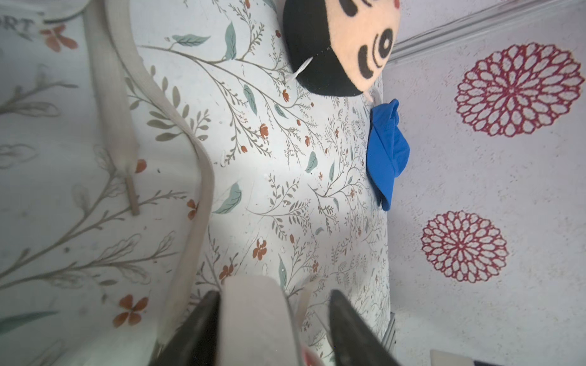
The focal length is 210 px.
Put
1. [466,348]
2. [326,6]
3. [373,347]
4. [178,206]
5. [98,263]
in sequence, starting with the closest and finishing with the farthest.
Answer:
[373,347] < [98,263] < [178,206] < [326,6] < [466,348]

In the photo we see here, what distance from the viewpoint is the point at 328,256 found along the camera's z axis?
10.80 inches

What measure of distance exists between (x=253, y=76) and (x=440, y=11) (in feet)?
2.140

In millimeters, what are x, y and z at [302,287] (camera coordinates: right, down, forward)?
(9, 101, 221)

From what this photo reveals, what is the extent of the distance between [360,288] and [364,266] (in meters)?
0.036

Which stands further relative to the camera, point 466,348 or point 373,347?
point 466,348

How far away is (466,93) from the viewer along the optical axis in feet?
1.971

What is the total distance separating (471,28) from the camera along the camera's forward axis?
23.00 inches

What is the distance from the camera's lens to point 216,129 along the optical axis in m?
0.138

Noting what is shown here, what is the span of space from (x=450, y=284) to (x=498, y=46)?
0.589 meters

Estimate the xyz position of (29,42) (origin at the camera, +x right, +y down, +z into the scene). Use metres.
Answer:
(-0.097, -0.049, 0.070)

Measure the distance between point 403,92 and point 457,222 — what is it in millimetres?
387

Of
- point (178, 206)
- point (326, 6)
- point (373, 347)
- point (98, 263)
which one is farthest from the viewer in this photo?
point (326, 6)

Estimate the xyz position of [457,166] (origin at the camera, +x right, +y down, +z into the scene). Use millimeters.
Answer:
(441, -42, 605)

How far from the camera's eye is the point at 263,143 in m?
0.177

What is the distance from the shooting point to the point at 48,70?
0.074m

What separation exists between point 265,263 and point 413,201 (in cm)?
61.8

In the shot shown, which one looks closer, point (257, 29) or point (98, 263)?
point (98, 263)

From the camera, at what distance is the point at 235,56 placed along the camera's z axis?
0.507 feet

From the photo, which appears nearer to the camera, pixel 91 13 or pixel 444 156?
pixel 91 13

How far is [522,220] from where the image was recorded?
0.534m

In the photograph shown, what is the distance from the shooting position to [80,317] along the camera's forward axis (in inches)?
3.13

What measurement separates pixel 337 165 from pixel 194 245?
23.1 cm
